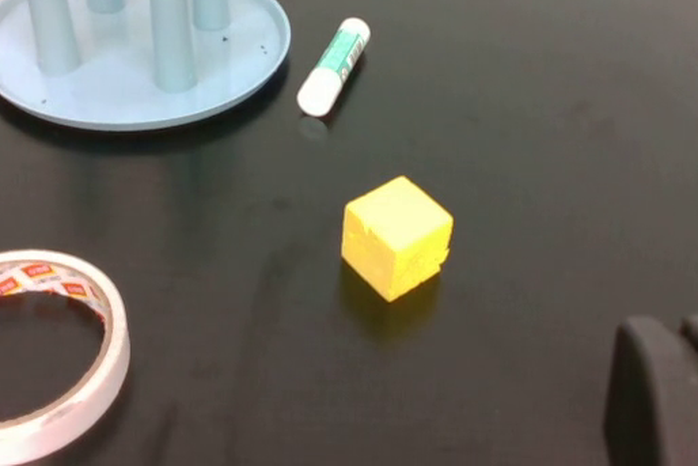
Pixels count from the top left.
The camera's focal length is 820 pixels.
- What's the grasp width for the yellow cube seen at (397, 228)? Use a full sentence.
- The real width of the yellow cube seen at (397, 228) is roughly 5.2 cm.
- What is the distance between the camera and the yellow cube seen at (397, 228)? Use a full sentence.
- From where the picture was taken, the yellow cube seen at (397, 228) is about 36.8 cm away.
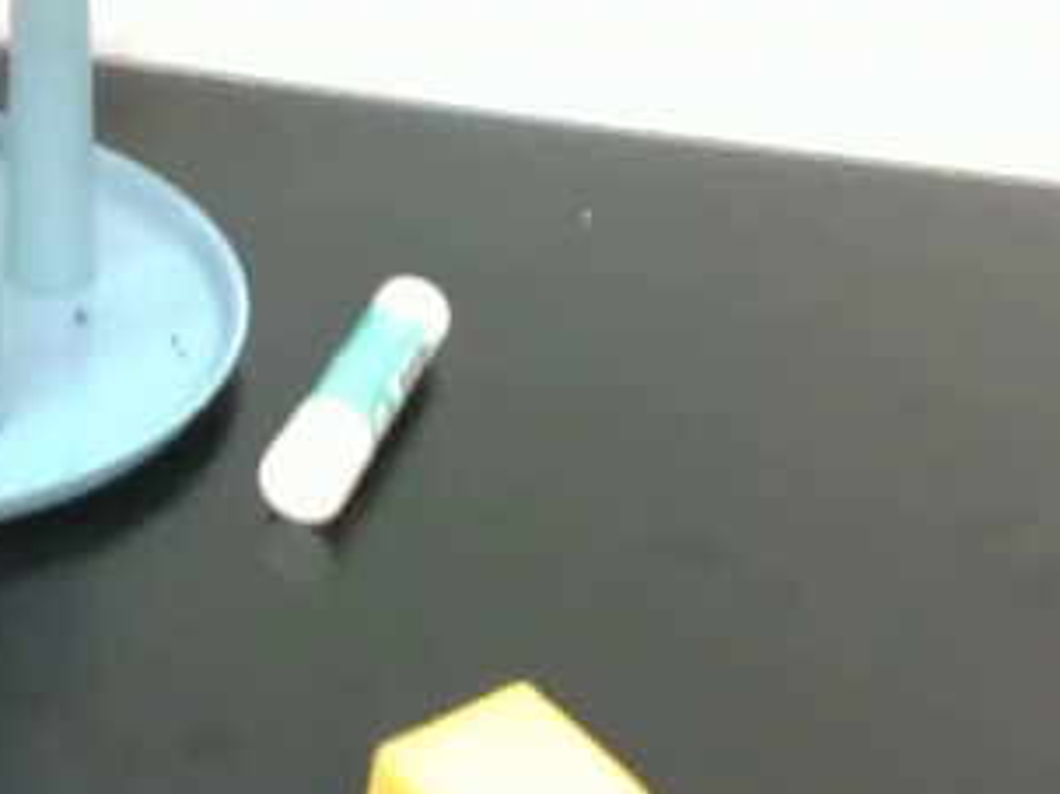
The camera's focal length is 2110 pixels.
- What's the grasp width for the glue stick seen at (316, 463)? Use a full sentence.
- The real width of the glue stick seen at (316, 463) is roughly 2.0 cm.
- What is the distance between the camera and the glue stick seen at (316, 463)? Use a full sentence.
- From where the picture was taken, the glue stick seen at (316, 463) is about 48.5 cm away.
